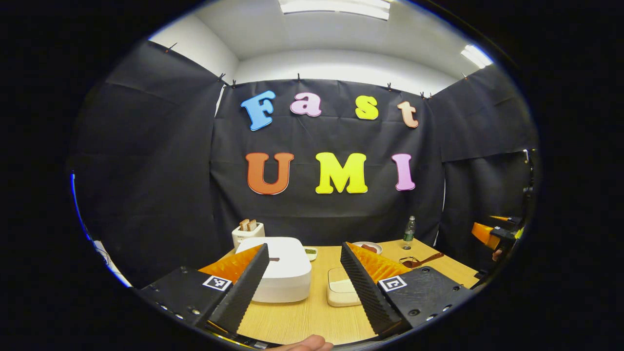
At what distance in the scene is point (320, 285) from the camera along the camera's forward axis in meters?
0.462

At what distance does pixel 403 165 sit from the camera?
98.4 cm

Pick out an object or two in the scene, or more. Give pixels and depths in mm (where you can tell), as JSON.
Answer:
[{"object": "pale wooden table", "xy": [312, 316]}, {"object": "small white toaster", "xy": [242, 235], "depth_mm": 613}, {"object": "shallow white rectangular container", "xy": [341, 292]}]

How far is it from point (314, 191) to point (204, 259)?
3.067 feet

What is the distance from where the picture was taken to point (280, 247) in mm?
486

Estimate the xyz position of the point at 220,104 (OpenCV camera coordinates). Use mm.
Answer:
(-717, -660, 930)

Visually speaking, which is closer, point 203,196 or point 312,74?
point 203,196

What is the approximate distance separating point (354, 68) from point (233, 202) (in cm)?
160.1

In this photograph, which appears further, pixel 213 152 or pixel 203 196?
pixel 213 152

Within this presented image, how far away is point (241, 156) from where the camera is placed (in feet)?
3.129

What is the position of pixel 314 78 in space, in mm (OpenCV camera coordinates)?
(20, -907, 1008)

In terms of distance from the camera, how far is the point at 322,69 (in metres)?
1.018

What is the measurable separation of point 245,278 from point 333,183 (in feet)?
3.119

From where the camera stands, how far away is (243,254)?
108 millimetres

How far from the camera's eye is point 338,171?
1.012 m

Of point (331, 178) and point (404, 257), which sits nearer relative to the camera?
point (404, 257)

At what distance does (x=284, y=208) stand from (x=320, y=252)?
0.378m

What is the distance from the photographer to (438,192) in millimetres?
960
